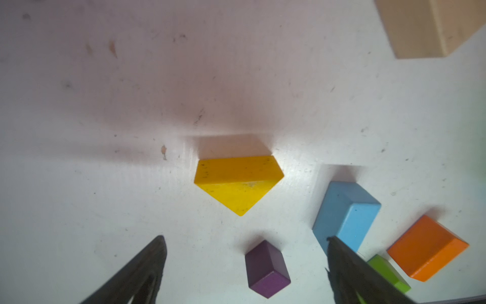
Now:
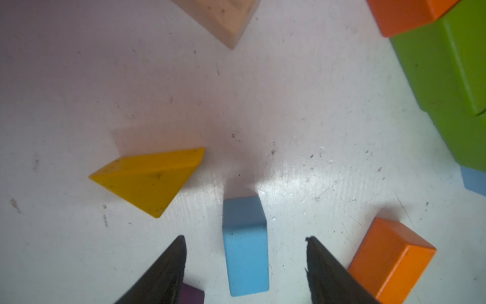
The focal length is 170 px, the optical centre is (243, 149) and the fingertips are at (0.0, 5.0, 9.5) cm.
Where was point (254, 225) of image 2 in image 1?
[371, 202]
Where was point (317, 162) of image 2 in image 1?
[407, 165]
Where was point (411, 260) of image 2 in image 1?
[452, 249]
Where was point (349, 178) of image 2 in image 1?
[422, 182]
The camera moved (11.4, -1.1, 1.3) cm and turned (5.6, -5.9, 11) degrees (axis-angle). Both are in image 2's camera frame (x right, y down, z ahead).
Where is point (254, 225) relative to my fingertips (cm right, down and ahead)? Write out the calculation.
Match in image 1: (371, 202)
Lens distortion: small
Without the rotation = (371, 202) rotated by (-5.6, 5.9, -11) degrees = (416, 196)
Disparity in x = 416 - 254 = 162 px
Pixels from centre = 416 - 243 = 173 px
Depth = (focal length * move right - pixels from centre * move ahead) / disparity = (170 * 11.4 - 173 * 1.3) / 162 = (1938 - 224.9) / 162 = 1713.1 / 162 = 10.6 cm
Right of the camera ≈ 0.7 cm
Down from the camera ≈ 4.4 cm
Offset = (right, down, depth) - fingertips = (0.7, 4.4, 10.6) - (0.0, 5.0, 9.5) = (0.7, -0.6, 1.1) cm
Between the fingers? maybe
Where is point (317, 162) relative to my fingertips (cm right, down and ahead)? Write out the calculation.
Match in image 1: (407, 165)
Lens distortion: small
Without the rotation = (407, 165) rotated by (-5.6, 5.9, -11) degrees = (447, 147)
Disparity in x = 447 - 317 = 130 px
Pixels from centre = 447 - 243 = 204 px
Depth = (focal length * move right - pixels from centre * move ahead) / disparity = (170 * 11.4 - 204 * 1.3) / 130 = (1938 - 265.2) / 130 = 1672.8 / 130 = 12.9 cm
Right of the camera = (x - centre x) * depth / focal length = (317 - 243) * 12.9 / 170 = 5.6 cm
Down from the camera = (y - centre y) * depth / focal length = (162 - 149) * 12.9 / 170 = 1.0 cm
Offset = (right, down, depth) - fingertips = (5.6, 1.0, 12.9) - (0.0, 5.0, 9.5) = (5.6, -4.0, 3.4) cm
Between the fingers? no
